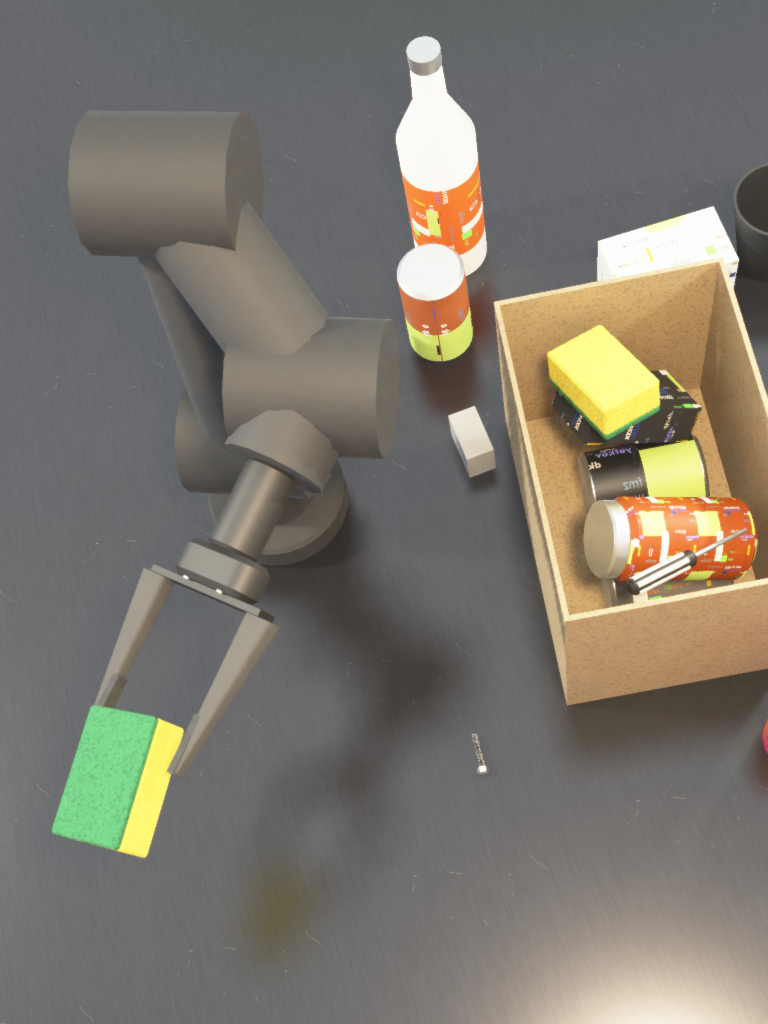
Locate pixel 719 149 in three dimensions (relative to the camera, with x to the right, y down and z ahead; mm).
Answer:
(364, -393, 1517)

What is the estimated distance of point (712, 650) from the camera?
1.199 meters

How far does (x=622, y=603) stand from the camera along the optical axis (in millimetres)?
1246

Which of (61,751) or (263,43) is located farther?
(263,43)

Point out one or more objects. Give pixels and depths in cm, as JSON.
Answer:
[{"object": "bottle", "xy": [440, 162], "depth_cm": 131.9}, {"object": "can", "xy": [651, 474], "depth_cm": 128.3}]

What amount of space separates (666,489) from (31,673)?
63.2 cm

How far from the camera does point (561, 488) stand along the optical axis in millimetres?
1368

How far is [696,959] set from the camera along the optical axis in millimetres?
1173

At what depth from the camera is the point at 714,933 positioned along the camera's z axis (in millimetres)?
1180

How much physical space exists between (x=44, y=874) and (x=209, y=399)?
1.534 ft

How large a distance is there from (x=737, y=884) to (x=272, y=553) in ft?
1.698

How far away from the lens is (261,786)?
4.210 feet

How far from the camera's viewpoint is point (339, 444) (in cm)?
101.8

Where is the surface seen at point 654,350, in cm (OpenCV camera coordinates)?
(25.5, -15.2, 131.7)

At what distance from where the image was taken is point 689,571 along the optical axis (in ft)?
3.847

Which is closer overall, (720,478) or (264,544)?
(264,544)

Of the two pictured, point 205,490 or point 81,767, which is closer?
point 81,767

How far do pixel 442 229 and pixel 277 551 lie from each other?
1.204ft
